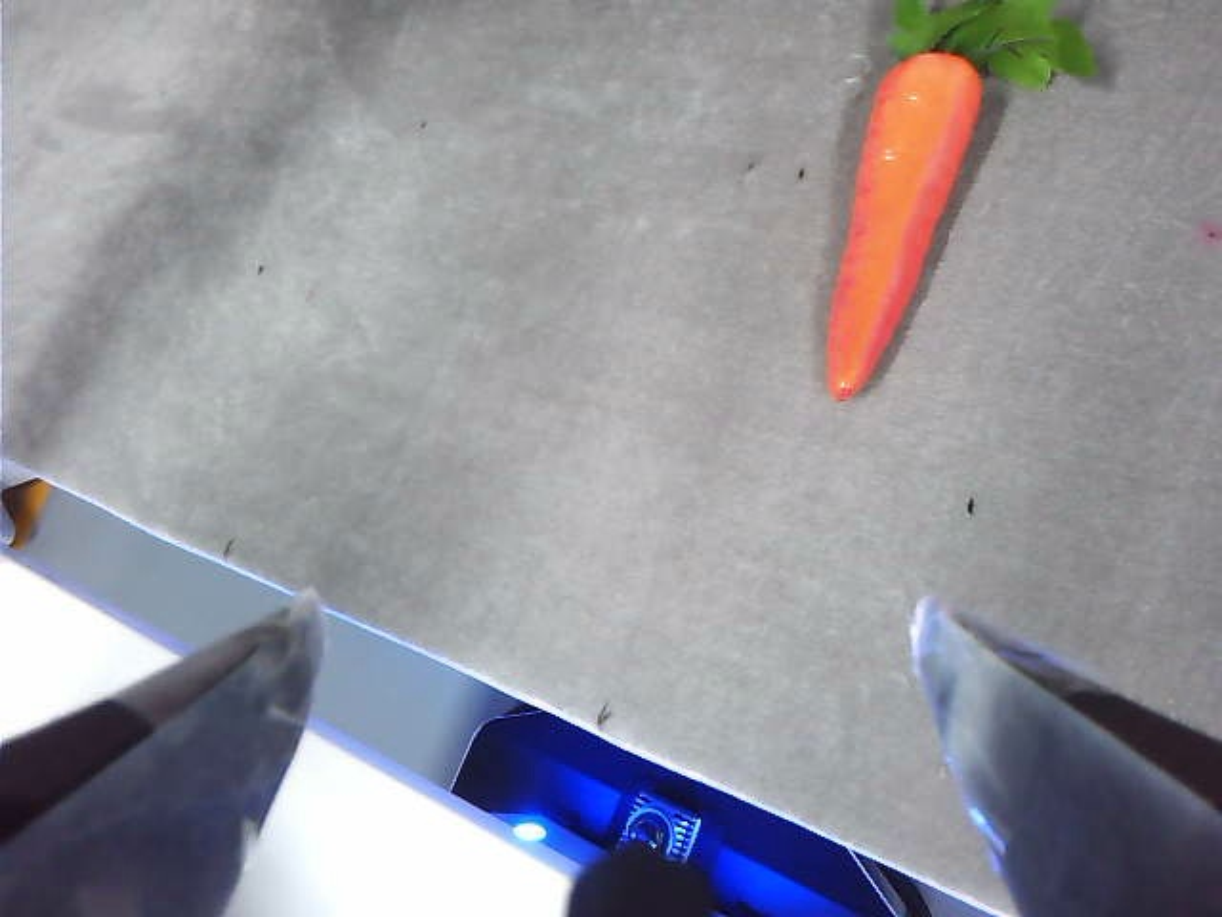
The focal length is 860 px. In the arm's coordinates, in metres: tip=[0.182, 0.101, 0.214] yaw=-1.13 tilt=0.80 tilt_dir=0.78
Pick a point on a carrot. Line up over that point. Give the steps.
Carrot: at (902, 209)
Where the gripper would land: (800, 722)
Offset right in the picture ~ 0.056 m
Offset up in the picture ~ 0.187 m
Picture right, in the arm's axes = (cos(yaw), sin(yaw)) = (cos(-1.13), sin(-1.13)) = (0.427, -0.904)
Picture up, in the arm's axes = (-sin(yaw), cos(yaw)) = (0.904, 0.427)
Move = offset right * picture right + offset up * picture up = 0.056 * (0.427, -0.904) + 0.187 * (0.904, 0.427) = (0.193, 0.029) m
Target = tip + move = (0.182, 0.101) + (0.193, 0.029) = (0.375, 0.130) m
Length of the move = sqrt(0.193**2 + 0.029**2) = 0.195 m
Lined up already (within 0.02 m)? 0.195 >= 0.02, so no
